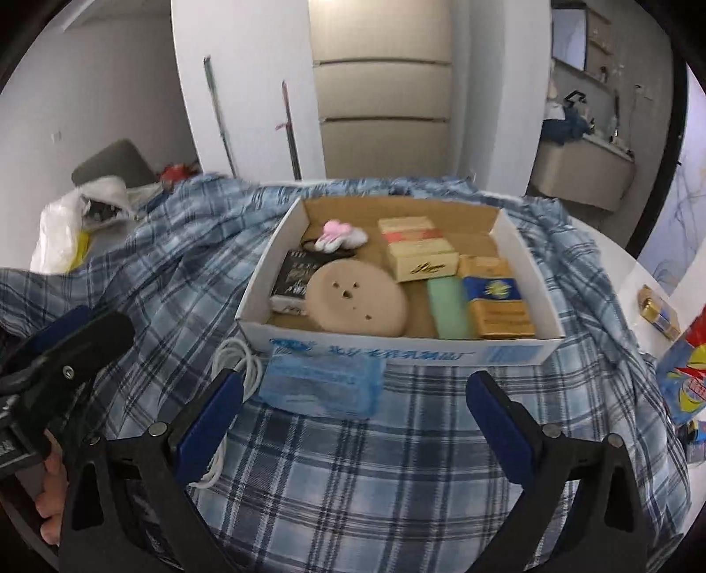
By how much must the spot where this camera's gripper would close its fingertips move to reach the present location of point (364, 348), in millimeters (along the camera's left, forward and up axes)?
(-7, 48, 1)

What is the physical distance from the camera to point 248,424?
16.5 centimetres

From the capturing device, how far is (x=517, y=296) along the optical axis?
19.9 centimetres

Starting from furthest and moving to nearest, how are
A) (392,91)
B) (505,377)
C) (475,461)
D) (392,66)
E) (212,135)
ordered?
(212,135), (392,91), (392,66), (505,377), (475,461)

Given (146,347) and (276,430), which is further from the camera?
(146,347)

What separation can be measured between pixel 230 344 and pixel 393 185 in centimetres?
30.8

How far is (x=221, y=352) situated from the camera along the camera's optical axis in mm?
182

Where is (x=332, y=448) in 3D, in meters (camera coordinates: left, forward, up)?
(0.013, 0.155, -0.100)

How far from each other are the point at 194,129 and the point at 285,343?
1.834m

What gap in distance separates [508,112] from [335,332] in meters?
1.270

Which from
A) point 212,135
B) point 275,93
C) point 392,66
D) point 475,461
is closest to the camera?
point 475,461

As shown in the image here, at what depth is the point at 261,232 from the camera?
0.328 m

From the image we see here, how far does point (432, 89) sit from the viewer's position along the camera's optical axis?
779 mm

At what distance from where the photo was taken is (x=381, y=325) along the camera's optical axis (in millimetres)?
196

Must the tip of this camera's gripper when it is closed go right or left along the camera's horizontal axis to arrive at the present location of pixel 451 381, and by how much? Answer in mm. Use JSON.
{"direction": "right", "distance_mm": 72}

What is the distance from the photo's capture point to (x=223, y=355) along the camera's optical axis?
183 millimetres

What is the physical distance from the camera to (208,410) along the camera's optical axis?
7.6 centimetres

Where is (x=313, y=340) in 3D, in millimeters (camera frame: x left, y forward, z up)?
(26, 178, -31)

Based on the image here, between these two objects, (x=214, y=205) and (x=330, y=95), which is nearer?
(x=214, y=205)

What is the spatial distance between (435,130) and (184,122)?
313.9 cm

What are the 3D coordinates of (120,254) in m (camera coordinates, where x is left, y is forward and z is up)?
(0.306, 0.257, 0.052)

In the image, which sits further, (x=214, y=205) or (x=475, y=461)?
(x=214, y=205)

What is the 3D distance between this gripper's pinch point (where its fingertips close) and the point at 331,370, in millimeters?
40

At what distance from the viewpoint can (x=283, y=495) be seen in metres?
0.132

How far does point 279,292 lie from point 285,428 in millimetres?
109

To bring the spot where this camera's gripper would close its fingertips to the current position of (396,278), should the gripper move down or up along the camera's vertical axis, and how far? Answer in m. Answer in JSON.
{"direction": "up", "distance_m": 0.050}

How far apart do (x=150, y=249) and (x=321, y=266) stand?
24.1 centimetres
